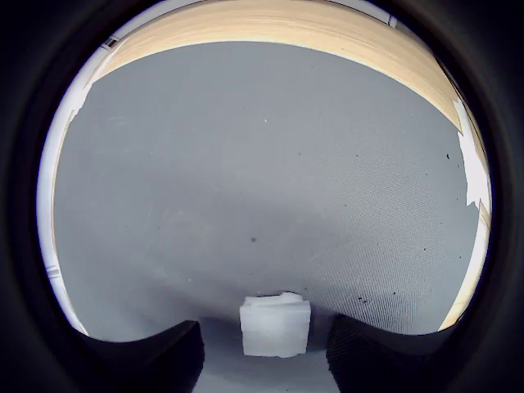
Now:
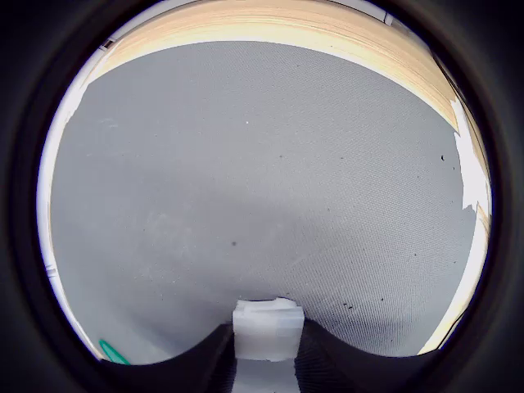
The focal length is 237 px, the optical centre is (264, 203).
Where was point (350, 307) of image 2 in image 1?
[365, 301]
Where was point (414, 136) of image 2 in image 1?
[421, 135]
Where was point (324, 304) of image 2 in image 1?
[340, 299]
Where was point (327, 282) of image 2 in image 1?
[343, 276]
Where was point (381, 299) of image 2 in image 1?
[394, 292]
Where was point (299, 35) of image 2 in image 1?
[310, 37]
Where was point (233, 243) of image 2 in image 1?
[252, 239]
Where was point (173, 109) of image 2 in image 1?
[188, 107]
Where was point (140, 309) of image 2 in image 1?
[151, 310]
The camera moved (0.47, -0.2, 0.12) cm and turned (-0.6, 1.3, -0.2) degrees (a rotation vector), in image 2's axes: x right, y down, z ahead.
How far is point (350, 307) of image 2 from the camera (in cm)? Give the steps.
Match in image 1: (365, 301)
Lens distortion: too large to triangulate
Estimated depth ≈ 7.4 cm
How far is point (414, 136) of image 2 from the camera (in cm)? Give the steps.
Match in image 1: (421, 135)
Lens distortion: too large to triangulate
Estimated depth ≈ 7.1 cm
